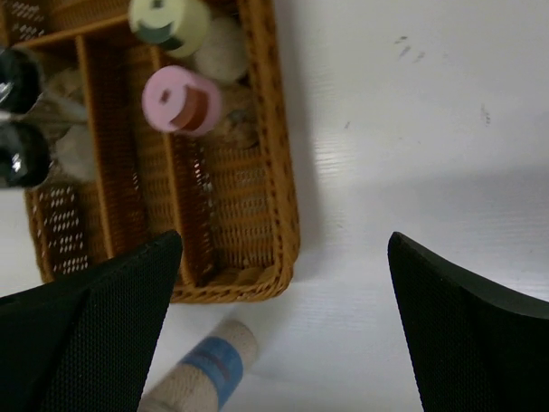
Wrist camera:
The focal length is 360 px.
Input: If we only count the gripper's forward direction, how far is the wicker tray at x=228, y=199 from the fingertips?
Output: 14.8 cm
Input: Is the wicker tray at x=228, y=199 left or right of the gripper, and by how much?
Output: left by 6.6 cm
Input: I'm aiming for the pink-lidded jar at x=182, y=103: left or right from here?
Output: left
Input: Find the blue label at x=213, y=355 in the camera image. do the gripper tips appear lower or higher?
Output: higher
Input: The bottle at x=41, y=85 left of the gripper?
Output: yes
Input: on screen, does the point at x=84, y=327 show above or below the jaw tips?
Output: below
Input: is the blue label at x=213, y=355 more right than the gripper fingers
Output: no
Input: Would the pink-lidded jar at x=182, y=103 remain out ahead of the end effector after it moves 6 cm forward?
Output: yes
